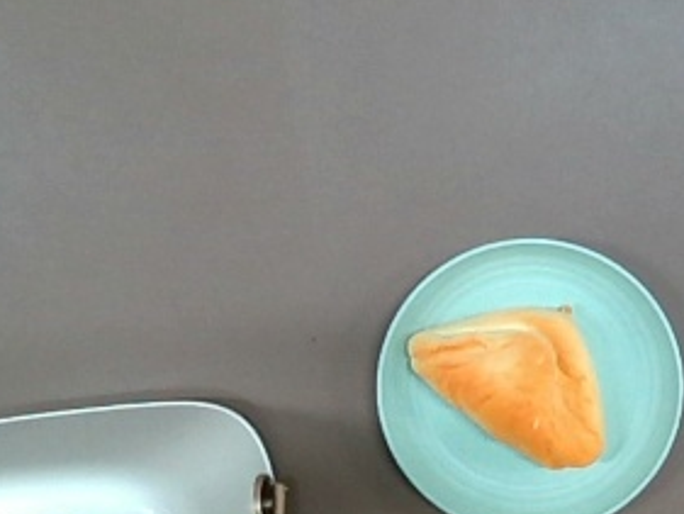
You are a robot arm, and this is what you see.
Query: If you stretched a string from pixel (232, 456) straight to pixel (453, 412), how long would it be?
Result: approx 14.7 cm
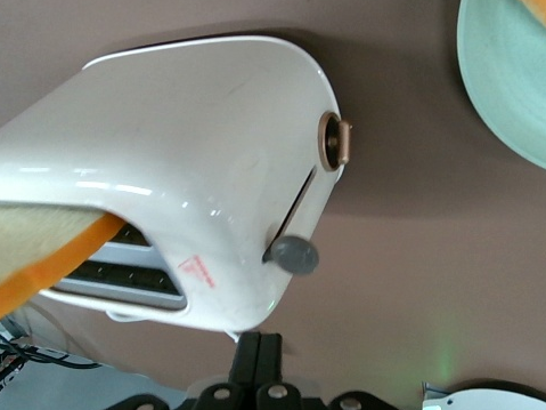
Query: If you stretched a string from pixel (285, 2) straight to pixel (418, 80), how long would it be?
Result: approx 10.1 cm
